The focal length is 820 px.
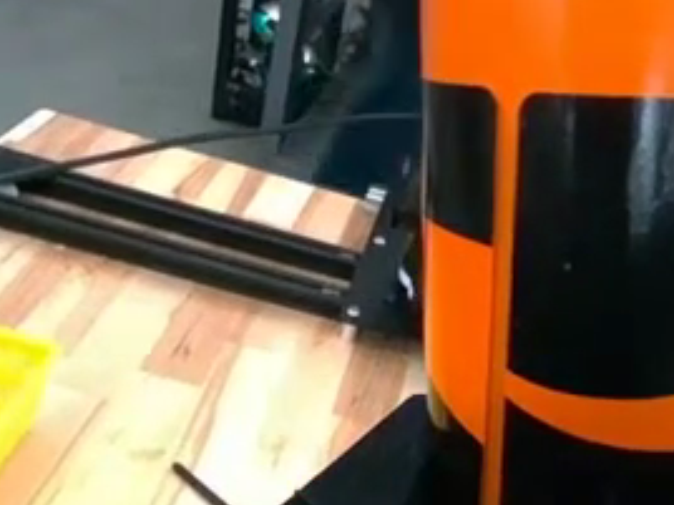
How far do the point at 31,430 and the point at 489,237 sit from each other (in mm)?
500

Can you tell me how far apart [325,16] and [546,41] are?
2.35 meters

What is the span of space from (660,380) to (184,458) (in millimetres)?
476

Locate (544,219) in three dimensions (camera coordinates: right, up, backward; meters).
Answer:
(0.019, 0.003, -0.072)

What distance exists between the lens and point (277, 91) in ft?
6.71

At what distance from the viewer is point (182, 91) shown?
2.87 m

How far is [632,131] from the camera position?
0.222 feet

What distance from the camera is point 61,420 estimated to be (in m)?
0.53

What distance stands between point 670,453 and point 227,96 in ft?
8.61

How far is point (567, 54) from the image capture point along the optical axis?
6.8cm

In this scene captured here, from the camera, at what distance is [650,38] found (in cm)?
6.6

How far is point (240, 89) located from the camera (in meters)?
2.60

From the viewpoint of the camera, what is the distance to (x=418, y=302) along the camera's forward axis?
0.63m

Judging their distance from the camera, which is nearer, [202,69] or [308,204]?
[308,204]

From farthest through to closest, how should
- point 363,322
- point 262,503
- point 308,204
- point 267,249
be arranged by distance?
point 308,204
point 267,249
point 363,322
point 262,503

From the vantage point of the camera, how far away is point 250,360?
601mm

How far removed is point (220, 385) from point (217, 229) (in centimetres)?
16.6

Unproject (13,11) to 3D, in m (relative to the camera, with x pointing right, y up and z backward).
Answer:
(-1.120, 0.850, -3.147)

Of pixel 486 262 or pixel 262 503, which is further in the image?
pixel 262 503

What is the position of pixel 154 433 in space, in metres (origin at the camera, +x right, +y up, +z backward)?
(-0.112, -0.114, -0.533)

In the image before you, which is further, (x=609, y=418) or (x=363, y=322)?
(x=363, y=322)

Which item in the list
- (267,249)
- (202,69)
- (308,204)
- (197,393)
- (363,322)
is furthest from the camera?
(202,69)

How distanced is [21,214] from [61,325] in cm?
11.9
